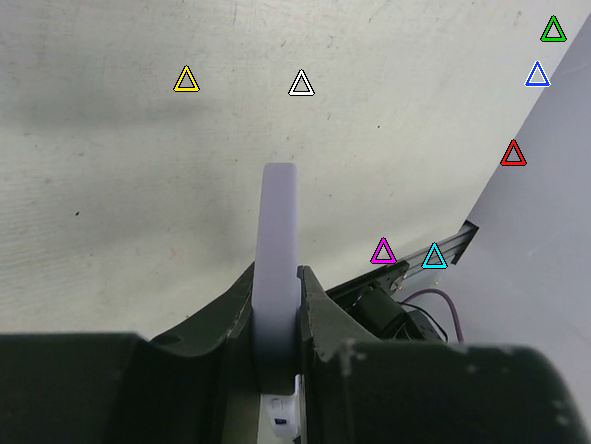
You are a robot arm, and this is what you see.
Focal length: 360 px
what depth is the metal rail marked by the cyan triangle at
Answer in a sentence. From where the picture was taken, the metal rail marked by the cyan triangle is about 24.3 in away.
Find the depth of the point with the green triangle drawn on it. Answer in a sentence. The point with the green triangle drawn on it sits 15.9 in from the camera.
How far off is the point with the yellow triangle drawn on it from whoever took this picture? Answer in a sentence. From the viewpoint of this photo, the point with the yellow triangle drawn on it is 7.4 in away.
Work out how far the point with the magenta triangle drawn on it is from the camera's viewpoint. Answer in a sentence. The camera sees the point with the magenta triangle drawn on it at a depth of 18.8 in.
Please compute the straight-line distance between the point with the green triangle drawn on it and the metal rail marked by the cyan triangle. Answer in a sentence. The distance from the point with the green triangle drawn on it to the metal rail marked by the cyan triangle is 13.7 in.
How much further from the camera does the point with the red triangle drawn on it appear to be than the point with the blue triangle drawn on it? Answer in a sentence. Seen from the camera, the point with the red triangle drawn on it lies further off than the point with the blue triangle drawn on it by about 5.4 in.
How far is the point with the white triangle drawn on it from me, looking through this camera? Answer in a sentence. Measured from the camera, the point with the white triangle drawn on it is 9.2 in away.
